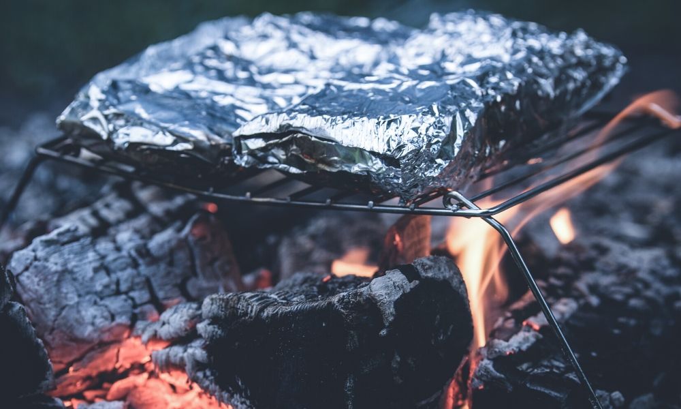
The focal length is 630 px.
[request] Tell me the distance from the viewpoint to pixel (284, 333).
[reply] That's 268 millimeters.
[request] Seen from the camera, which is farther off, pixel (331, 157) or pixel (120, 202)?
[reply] That would be pixel (120, 202).
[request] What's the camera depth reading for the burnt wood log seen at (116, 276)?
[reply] I'd estimate 334 millimeters.
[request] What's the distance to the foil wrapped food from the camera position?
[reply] Depth: 299 millimeters.
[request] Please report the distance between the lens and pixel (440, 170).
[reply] Depth: 262 millimeters.
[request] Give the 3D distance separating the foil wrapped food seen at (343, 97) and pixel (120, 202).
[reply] Around 171 millimeters.
